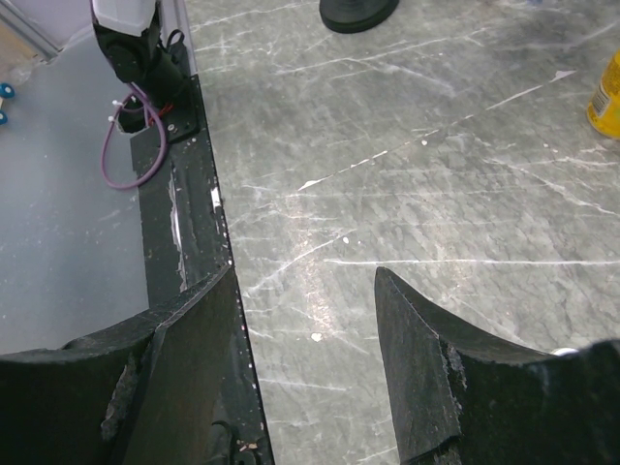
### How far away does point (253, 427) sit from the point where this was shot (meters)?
Around 0.374 meters.

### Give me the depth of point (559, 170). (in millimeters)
Point (559, 170) sits about 373 millimeters away.

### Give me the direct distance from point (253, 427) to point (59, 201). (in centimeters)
Somewhere around 46.3 centimeters.

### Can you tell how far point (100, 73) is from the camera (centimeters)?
Somewhere near 67.2 centimeters.

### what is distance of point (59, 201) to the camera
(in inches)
Roughly 23.0 inches.

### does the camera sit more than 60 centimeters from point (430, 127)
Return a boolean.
false

